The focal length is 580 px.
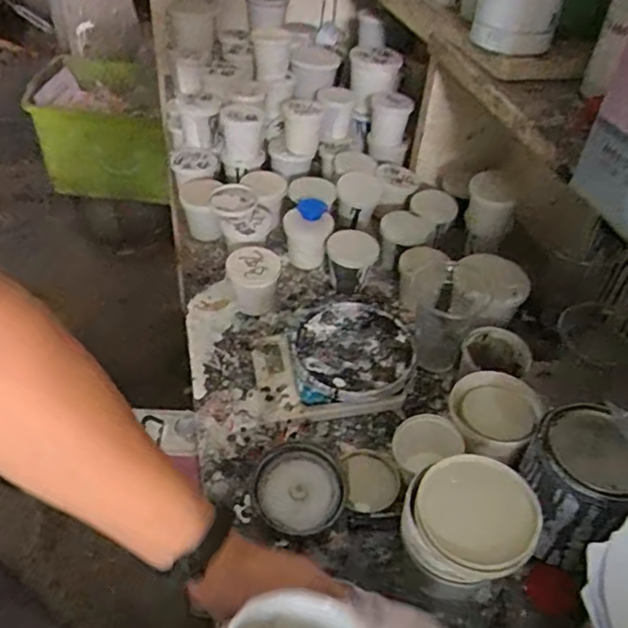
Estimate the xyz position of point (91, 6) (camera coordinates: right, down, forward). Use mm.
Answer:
(-596, -822, 1564)

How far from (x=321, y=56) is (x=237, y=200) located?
41.3cm

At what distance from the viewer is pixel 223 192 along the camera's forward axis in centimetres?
87.7

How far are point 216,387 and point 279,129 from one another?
46.5 cm

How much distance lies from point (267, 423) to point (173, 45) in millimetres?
822

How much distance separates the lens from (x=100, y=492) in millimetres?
372

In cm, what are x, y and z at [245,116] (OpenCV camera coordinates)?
(-10.4, -30.2, 89.6)

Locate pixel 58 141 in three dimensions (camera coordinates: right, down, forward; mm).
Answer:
(-695, -469, 1591)

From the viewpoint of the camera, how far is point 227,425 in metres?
0.686

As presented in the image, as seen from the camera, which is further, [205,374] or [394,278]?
[394,278]

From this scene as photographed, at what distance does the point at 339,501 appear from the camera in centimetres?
60.6

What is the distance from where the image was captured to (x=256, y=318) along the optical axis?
803 millimetres

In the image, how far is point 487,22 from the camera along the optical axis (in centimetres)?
76.4

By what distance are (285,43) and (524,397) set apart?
0.735m

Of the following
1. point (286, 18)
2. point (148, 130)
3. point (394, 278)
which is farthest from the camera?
point (148, 130)

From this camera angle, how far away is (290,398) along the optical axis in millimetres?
688

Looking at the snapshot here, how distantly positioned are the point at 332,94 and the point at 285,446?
0.633 m

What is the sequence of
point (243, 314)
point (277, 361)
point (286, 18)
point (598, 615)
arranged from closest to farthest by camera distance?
point (598, 615)
point (277, 361)
point (243, 314)
point (286, 18)

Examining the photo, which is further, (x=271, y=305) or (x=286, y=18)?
(x=286, y=18)

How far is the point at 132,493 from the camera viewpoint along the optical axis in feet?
1.229

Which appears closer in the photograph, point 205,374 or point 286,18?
point 205,374

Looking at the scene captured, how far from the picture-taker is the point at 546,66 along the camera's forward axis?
2.517ft

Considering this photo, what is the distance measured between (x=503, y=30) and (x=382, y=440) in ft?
1.765
